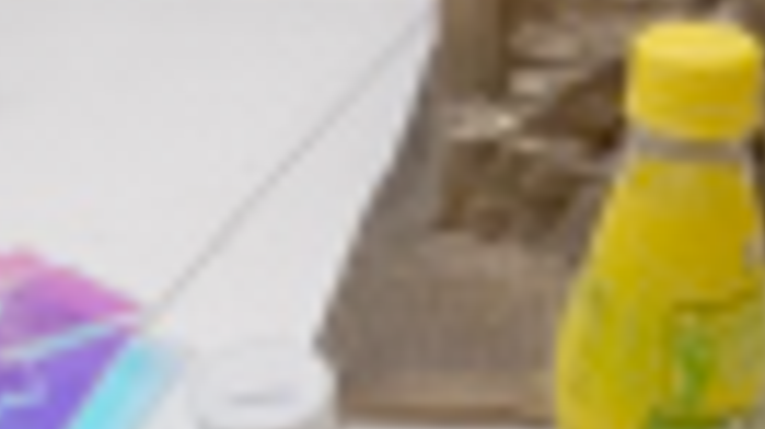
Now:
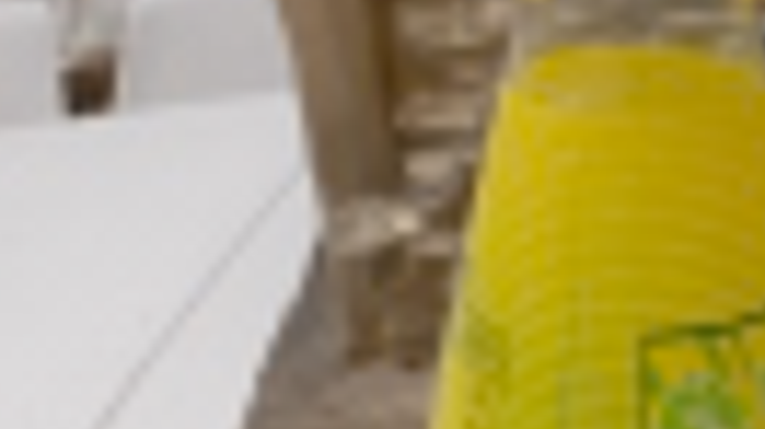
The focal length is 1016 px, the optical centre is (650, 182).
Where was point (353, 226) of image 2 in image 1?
[462, 120]
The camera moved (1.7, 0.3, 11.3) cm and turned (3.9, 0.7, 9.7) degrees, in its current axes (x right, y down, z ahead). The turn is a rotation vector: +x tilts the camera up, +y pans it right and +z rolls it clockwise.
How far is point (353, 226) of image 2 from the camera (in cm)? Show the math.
Same point in image 1: (462, 120)
Lens distortion: too large to triangulate
Depth ≈ 40.2 cm
